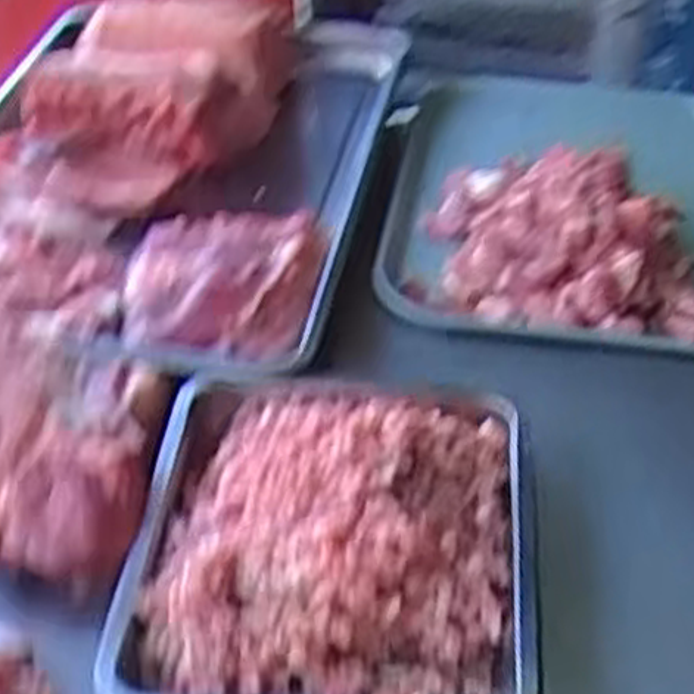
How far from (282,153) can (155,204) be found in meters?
0.228

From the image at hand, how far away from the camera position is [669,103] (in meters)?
1.279

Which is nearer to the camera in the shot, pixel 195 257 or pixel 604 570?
pixel 604 570

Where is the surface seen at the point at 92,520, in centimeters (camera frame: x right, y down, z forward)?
(-16.3, 11.2, 76.4)

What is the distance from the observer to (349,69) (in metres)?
1.346

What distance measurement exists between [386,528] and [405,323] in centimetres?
30.0

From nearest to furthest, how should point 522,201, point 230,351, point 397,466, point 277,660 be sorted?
point 277,660 → point 397,466 → point 230,351 → point 522,201

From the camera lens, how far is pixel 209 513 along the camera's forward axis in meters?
0.783

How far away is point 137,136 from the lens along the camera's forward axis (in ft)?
3.700

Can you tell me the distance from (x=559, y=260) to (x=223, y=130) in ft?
1.240

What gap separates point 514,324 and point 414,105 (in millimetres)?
414

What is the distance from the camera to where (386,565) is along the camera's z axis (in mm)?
705

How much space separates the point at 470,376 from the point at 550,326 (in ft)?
0.330

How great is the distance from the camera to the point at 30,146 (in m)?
1.085

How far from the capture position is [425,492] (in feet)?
2.556

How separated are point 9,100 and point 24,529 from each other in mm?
587

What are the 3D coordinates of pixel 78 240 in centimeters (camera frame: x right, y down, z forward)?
(-23.8, -9.3, 108.1)

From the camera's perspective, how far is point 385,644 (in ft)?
2.358

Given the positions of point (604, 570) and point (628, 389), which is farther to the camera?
point (628, 389)

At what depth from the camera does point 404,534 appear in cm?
72.9

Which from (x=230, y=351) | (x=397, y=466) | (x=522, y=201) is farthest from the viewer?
(x=522, y=201)

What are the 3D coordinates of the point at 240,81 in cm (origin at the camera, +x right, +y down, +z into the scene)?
(-10.3, -26.0, 119.5)

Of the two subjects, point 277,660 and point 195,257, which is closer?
point 277,660
